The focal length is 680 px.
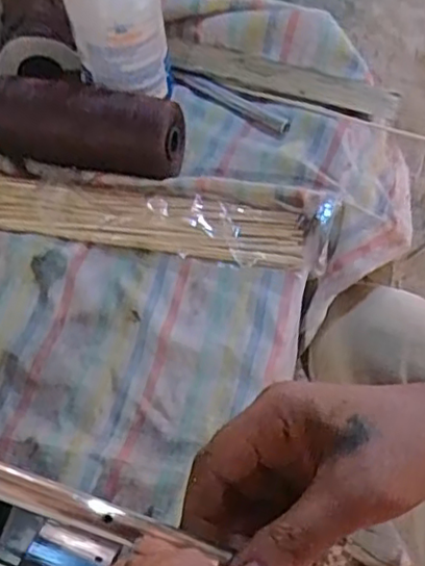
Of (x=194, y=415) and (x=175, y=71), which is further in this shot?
(x=175, y=71)

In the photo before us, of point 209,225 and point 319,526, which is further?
point 209,225

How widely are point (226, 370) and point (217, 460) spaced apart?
212mm

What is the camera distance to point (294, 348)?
51.2cm

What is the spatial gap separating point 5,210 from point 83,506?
0.381 metres

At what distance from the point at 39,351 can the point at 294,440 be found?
0.941 ft

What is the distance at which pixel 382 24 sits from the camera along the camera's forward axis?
1.088m

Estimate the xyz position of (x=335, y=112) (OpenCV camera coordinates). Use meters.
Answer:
(0.110, -0.147, 0.619)

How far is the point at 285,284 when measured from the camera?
1.721 feet

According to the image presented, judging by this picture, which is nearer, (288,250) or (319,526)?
(319,526)

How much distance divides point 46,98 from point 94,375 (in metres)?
0.229

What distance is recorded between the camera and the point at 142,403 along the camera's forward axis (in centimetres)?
48.3

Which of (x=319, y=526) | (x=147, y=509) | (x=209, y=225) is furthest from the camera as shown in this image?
(x=209, y=225)

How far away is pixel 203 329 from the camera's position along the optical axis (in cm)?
51.3

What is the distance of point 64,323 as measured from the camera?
0.530 m

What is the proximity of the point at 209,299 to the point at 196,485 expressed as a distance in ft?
0.869

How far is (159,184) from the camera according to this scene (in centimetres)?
57.9

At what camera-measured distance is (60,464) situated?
0.456 m

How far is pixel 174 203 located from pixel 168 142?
0.158 ft

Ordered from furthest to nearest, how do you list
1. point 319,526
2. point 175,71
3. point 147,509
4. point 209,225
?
point 175,71 → point 209,225 → point 147,509 → point 319,526

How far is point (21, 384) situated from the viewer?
0.500 meters

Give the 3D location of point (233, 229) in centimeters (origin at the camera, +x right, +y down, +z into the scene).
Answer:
(1.8, -4.0, 54.9)

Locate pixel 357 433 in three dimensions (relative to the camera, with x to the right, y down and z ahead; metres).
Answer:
(0.059, 0.062, 0.268)
